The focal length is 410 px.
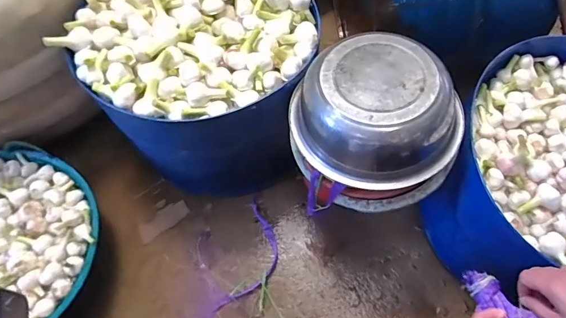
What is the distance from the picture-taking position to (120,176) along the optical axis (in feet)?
4.610

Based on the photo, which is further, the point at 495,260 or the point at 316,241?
the point at 316,241

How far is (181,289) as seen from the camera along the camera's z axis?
4.115 ft

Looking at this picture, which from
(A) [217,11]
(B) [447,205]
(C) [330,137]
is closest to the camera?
(C) [330,137]

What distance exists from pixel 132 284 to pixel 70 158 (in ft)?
1.386

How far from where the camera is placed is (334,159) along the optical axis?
0.867 m

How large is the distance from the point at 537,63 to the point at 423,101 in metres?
0.474

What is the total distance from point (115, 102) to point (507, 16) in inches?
40.43

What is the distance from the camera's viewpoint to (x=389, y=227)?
1208mm

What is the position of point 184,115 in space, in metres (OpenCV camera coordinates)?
(-0.208, -0.098, 0.938)

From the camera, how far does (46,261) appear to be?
1.158 m

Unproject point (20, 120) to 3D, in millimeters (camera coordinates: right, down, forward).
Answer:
(-736, -114, 1291)

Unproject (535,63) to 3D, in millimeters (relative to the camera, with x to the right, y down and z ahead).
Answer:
(655, -248, 982)

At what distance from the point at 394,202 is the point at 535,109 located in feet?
1.371

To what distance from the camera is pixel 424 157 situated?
0.826 metres

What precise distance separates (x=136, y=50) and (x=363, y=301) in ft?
2.870

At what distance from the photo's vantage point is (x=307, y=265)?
4.008ft

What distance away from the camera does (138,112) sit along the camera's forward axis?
959mm

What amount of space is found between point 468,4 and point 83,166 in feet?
4.044

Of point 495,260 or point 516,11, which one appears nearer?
point 495,260

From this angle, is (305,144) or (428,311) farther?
(428,311)

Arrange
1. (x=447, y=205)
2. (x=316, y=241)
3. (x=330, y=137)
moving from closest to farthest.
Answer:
1. (x=330, y=137)
2. (x=447, y=205)
3. (x=316, y=241)

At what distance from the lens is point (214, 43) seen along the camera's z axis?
1.032 m
